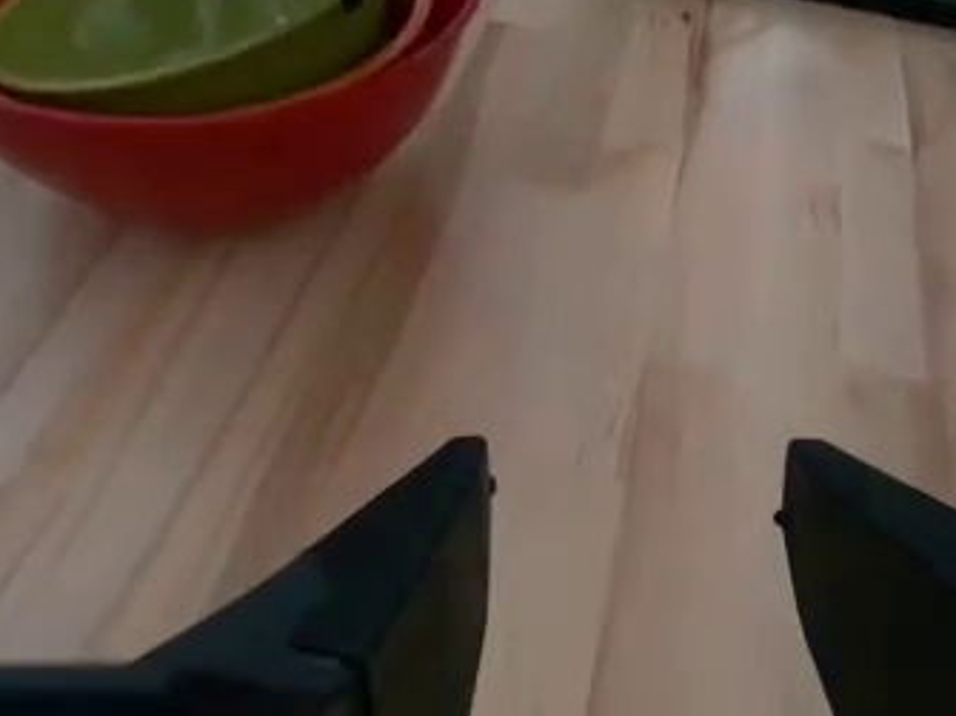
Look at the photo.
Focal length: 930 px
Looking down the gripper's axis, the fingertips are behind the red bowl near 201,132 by 25 cm.
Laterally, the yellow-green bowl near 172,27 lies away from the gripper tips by 21 cm to the left.
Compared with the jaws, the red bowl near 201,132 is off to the left.
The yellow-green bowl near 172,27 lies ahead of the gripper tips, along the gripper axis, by 37 cm.
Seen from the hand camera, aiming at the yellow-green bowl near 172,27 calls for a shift up.
